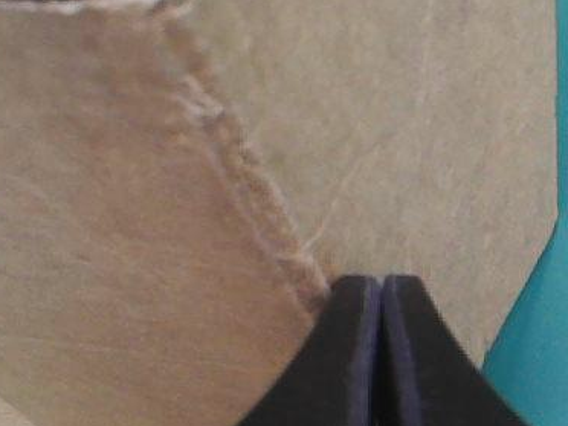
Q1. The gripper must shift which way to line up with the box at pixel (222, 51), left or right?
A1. Confirmed: left.

